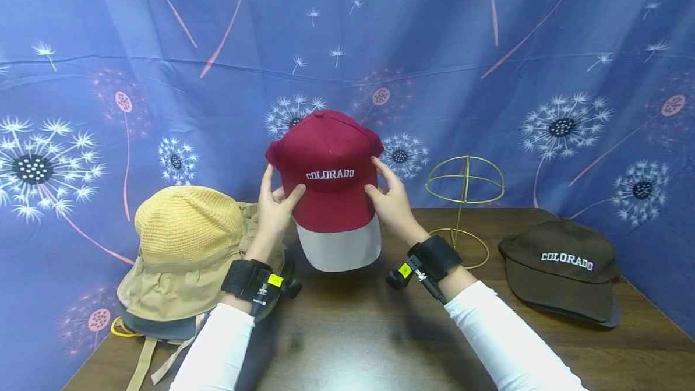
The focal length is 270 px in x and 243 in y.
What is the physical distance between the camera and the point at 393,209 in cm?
42.2

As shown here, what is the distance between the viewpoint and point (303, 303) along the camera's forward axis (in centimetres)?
54.0

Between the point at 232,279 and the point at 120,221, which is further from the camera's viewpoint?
the point at 120,221

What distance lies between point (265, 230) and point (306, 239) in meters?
0.157

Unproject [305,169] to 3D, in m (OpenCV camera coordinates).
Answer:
(-0.067, -0.046, 0.431)

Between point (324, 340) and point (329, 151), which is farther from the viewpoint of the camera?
point (324, 340)

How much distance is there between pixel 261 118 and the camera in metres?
0.666

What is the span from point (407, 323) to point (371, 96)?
0.524m

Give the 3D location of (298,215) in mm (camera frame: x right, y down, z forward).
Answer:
(-86, 40, 472)

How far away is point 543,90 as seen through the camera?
64.5 centimetres

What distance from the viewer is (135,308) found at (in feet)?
1.430

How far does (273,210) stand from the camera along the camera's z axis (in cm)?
43.3

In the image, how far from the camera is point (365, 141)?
0.438 m

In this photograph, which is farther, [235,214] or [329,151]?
[235,214]

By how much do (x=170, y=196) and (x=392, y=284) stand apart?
0.397 m

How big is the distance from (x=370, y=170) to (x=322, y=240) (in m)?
0.194

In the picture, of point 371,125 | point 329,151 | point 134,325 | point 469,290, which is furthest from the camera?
point 371,125

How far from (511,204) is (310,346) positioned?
70.9 centimetres

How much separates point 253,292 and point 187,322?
0.576 feet

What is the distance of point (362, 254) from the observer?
0.546 metres

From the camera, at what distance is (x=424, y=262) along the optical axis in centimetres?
39.0

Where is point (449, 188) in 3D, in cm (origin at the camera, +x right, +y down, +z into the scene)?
(29.4, -2.2, 79.7)

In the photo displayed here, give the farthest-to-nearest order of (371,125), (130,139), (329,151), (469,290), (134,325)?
1. (371,125)
2. (130,139)
3. (134,325)
4. (329,151)
5. (469,290)
